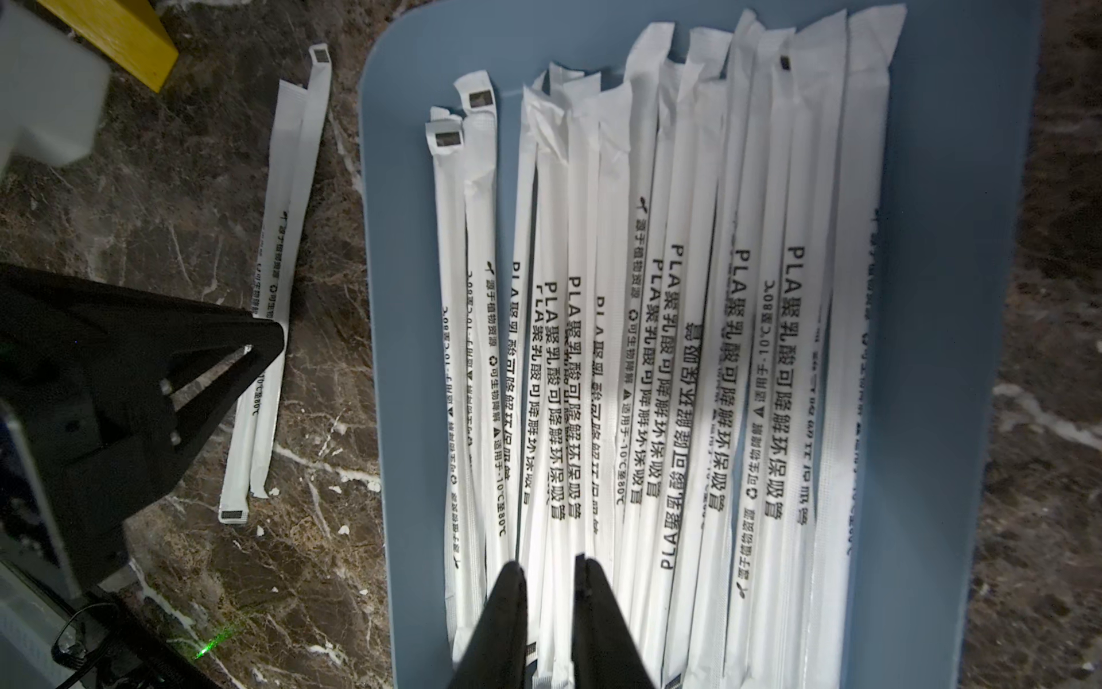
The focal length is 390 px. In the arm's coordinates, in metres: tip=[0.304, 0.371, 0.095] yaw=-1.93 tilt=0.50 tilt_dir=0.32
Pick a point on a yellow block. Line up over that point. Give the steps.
Yellow block: pixel (120, 24)
Where the gripper would land: (600, 471)
Offset right in the image ≈ -0.261 m
Offset up in the image ≈ 0.203 m
Image right, in the arm's axes = (cos(yaw), sin(yaw)) = (cos(-1.93), sin(-1.93)) = (-0.352, -0.936)
Image up, in the arm's axes = (-sin(yaw), cos(yaw)) = (0.936, -0.352)
Move = offset right · image right + offset up · image up = -0.261 · (-0.352, -0.936) + 0.203 · (0.936, -0.352) = (0.282, 0.173) m
Goal = tip + move = (0.304, 0.371) + (0.282, 0.173) = (0.586, 0.544) m
Length of the move = √(0.282² + 0.173²) = 0.331 m
Lined up before the move (within 0.02 m)? 0.331 ≥ 0.02, so no
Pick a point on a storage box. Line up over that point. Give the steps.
Storage box: pixel (966, 55)
Where the gripper would land: (600, 471)
Offset right in the image ≈ 0.098 m
Offset up in the image ≈ 0.124 m
Image right, in the arm's axes = (cos(yaw), sin(yaw)) = (cos(-1.93), sin(-1.93)) = (-0.352, -0.936)
Image up, in the arm's axes = (-sin(yaw), cos(yaw)) = (0.936, -0.352)
Move = offset right · image right + offset up · image up = 0.098 · (-0.352, -0.936) + 0.124 · (0.936, -0.352) = (0.082, -0.135) m
Goal = tip + move = (0.304, 0.371) + (0.082, -0.135) = (0.386, 0.236) m
Length of the move = √(0.082² + (-0.135)²) = 0.158 m
Lined up before the move (within 0.02 m)? 0.158 ≥ 0.02, so no
